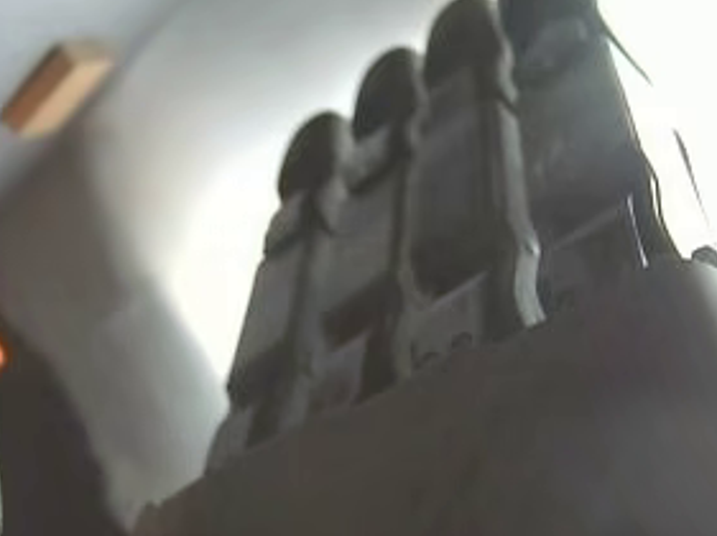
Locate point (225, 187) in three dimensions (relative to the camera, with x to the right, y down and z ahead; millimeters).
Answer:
(-85, -51, 529)

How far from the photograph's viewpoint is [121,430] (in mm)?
651

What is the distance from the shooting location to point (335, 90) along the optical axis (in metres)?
0.477

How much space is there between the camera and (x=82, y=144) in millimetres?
549

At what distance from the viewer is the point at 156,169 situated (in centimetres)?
53.9

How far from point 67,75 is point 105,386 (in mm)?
289

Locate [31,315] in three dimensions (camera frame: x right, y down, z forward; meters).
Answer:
(-0.252, 0.036, 0.633)

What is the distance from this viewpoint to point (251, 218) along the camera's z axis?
0.530m

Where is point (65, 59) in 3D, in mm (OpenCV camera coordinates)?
(-149, -105, 418)

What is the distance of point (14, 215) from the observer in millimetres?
600

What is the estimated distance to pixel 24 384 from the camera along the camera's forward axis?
0.667m

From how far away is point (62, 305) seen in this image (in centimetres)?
61.9

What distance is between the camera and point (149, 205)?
55.3 centimetres

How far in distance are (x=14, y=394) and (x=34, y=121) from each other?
1.039ft
